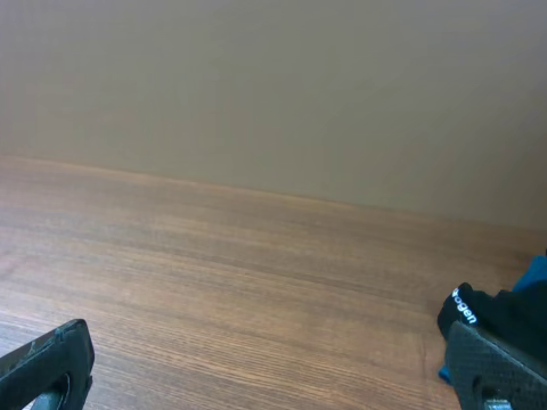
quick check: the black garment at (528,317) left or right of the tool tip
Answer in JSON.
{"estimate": "right"}
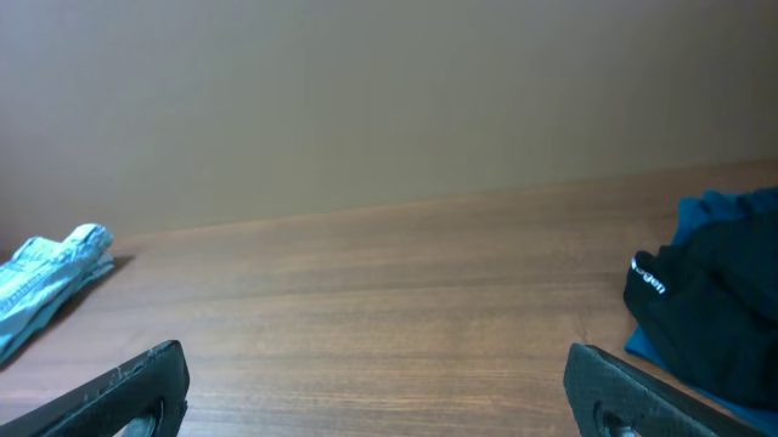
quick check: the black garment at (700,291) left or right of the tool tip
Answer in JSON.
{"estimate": "right"}
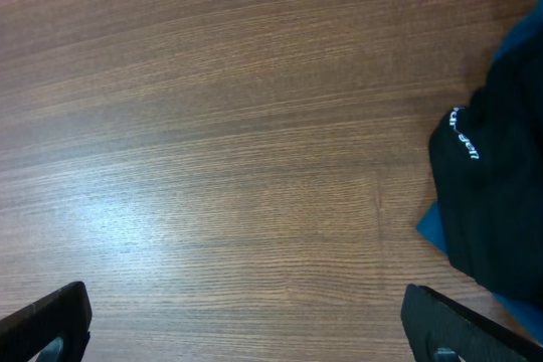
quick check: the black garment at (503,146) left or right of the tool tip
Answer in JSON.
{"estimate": "right"}
